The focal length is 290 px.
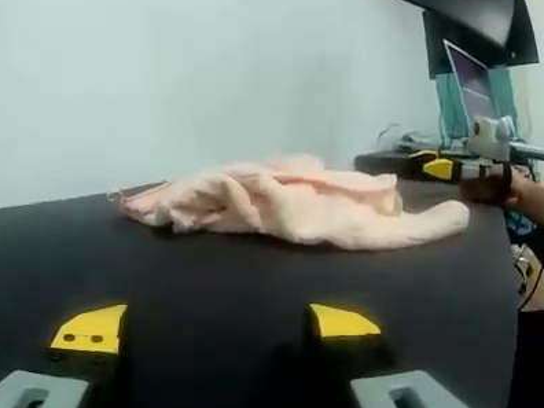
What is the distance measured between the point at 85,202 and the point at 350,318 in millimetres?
531

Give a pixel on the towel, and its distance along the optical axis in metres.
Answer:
(291, 204), 0.285 metres

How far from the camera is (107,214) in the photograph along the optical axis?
0.383 meters

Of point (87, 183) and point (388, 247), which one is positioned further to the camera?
point (87, 183)

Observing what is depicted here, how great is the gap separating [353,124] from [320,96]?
0.869ft

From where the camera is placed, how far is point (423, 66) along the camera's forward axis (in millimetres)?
1906

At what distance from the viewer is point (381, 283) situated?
0.650 ft

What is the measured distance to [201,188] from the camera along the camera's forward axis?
11.50 inches

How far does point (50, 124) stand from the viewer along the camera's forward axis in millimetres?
463

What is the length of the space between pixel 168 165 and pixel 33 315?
59.7 cm

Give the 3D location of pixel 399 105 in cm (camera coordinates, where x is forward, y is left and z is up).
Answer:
(157.2, -79.1, 57.1)

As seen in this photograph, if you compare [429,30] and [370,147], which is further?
[370,147]

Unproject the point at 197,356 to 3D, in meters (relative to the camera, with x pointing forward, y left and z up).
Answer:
(0.127, 0.034, -0.077)

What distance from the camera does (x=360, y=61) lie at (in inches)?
48.62

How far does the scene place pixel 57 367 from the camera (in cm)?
5.7

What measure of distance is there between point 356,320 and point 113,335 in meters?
0.088

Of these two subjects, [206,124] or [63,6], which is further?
[206,124]

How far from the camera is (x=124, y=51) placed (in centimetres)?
54.7
